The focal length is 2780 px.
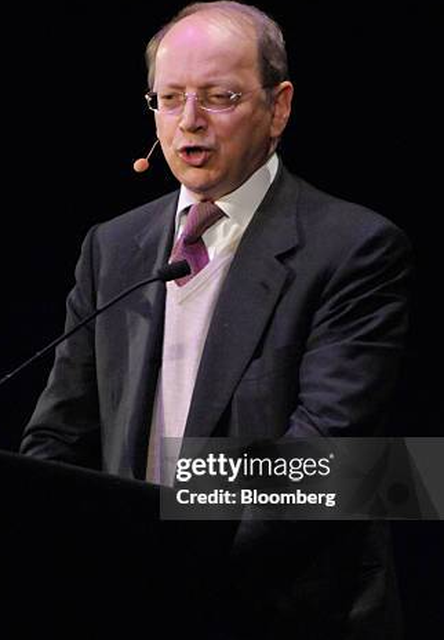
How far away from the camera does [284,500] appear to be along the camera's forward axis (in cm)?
423

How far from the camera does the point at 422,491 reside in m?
4.95

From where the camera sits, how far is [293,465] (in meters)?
4.30

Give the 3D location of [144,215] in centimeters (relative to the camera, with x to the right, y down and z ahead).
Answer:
(-16, -21, 554)

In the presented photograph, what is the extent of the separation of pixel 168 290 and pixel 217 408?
49 cm

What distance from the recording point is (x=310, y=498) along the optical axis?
14.1 feet

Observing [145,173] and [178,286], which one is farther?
[145,173]

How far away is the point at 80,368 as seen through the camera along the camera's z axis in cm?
529

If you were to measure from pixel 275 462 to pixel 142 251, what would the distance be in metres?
1.13

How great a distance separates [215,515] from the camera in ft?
13.3

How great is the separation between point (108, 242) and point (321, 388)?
106cm

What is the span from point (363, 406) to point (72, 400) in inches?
33.3

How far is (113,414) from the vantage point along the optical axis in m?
5.03

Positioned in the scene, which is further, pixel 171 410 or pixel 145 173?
pixel 145 173

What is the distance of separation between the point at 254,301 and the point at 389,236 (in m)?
0.28

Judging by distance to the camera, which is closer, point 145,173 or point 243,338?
point 243,338

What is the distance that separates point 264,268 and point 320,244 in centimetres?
11

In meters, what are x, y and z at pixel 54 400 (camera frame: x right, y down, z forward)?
(-0.32, 0.15, 5.23)

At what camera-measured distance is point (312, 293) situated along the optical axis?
4849 mm

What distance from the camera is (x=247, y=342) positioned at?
15.7 feet

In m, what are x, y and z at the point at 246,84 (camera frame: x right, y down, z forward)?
(0.04, -0.44, 5.17)
